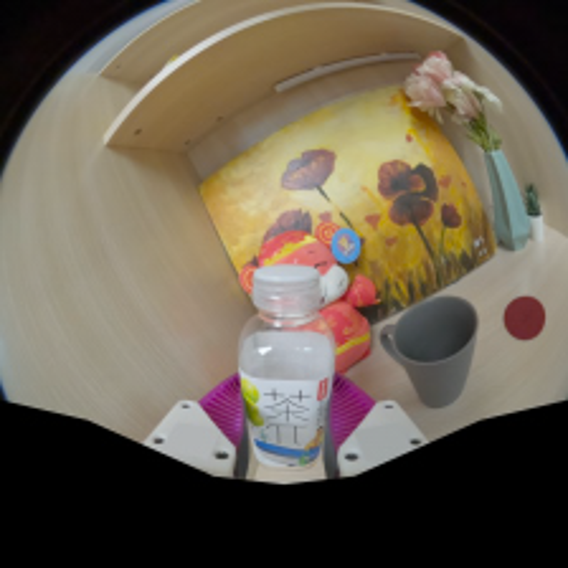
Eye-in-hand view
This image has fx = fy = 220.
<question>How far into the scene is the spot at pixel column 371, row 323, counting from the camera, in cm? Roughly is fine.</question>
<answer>around 37 centimetres</answer>
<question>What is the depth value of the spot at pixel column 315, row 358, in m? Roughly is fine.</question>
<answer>around 0.10 metres</answer>
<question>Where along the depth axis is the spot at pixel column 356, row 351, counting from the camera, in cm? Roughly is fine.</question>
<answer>around 30 centimetres</answer>
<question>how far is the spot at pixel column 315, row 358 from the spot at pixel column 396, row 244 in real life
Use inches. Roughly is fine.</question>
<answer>around 12 inches</answer>
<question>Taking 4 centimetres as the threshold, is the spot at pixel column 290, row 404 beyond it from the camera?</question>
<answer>yes</answer>
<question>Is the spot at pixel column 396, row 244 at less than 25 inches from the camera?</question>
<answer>yes</answer>
